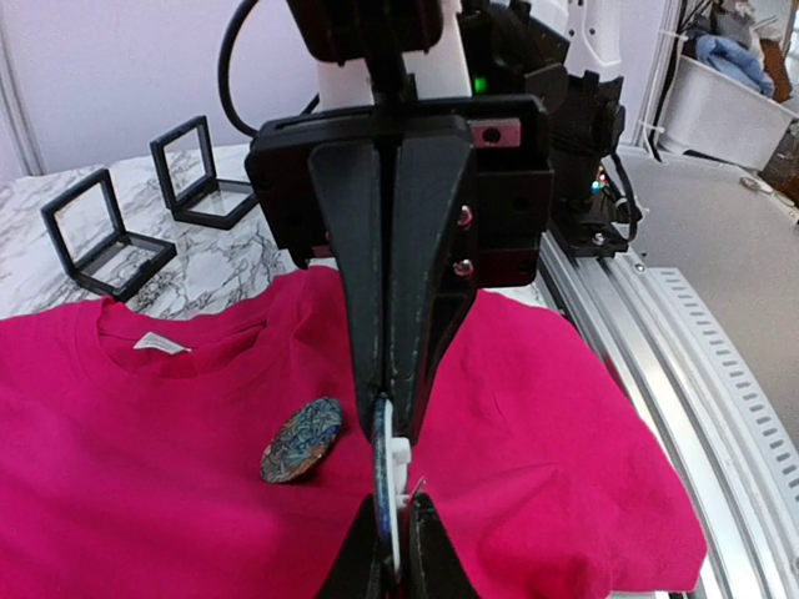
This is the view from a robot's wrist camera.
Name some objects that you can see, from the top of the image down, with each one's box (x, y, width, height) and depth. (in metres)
- white plastic bin: [659, 56, 138, 115], 0.537 m
- black square frame: [150, 116, 108, 115], 0.361 m
- black square frame: [41, 168, 136, 134], 0.292 m
- pink t-shirt: [0, 268, 707, 331], 0.187 m

